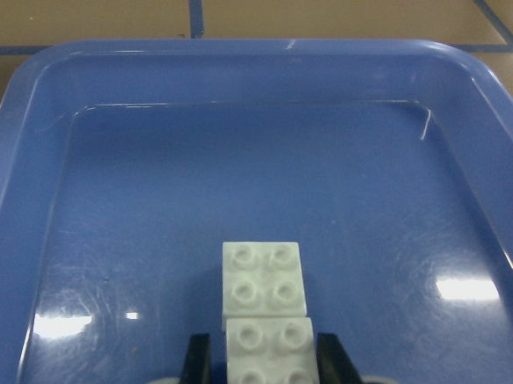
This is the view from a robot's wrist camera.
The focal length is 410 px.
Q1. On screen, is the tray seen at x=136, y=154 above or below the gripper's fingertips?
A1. above

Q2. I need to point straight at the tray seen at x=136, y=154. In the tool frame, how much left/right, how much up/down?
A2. left by 6.5 cm, then up by 8.1 cm

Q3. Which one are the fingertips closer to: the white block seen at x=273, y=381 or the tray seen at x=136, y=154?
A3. the white block

